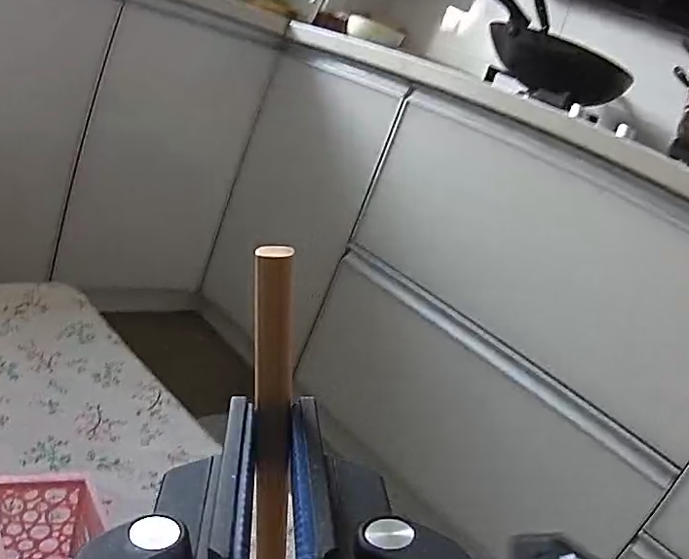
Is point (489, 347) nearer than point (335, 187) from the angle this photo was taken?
Yes

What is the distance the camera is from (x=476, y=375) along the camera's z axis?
0.977 m

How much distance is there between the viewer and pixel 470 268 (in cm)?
98.6

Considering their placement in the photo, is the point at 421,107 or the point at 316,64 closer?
the point at 421,107

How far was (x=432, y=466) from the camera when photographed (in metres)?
1.029

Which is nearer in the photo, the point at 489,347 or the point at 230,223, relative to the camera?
the point at 489,347

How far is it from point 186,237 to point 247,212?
0.512ft

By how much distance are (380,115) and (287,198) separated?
0.947 ft

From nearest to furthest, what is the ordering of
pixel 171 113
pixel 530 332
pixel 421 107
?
pixel 530 332 < pixel 421 107 < pixel 171 113

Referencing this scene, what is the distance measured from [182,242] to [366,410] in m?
0.593

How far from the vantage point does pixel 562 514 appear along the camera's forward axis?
85.8 cm

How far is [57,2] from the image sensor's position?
0.901m

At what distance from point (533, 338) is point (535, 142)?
306mm

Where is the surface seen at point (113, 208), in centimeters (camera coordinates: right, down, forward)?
(-48.4, -15.0, 119.8)

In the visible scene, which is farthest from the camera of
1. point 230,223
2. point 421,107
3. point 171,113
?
point 230,223

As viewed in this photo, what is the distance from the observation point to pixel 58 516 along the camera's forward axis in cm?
33.6

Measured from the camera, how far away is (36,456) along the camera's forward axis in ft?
1.548

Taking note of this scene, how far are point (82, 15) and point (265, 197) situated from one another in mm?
563

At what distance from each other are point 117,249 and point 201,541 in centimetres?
127.9

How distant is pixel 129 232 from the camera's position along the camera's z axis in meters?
1.255

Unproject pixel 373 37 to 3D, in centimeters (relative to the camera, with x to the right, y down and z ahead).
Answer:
(8.1, -58.7, 138.5)

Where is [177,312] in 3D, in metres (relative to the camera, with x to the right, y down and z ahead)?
(-0.420, 0.083, 1.483)

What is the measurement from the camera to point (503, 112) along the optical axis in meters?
0.924
